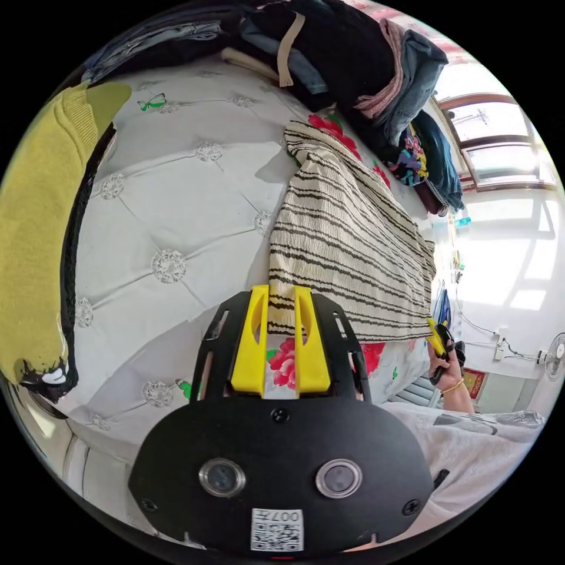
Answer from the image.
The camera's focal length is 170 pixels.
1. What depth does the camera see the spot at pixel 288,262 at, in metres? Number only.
0.190
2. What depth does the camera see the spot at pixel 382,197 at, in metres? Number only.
0.284
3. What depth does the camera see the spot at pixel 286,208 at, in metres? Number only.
0.195
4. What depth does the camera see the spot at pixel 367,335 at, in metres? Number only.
0.258
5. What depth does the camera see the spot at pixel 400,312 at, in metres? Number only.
0.309
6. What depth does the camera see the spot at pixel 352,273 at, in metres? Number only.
0.232
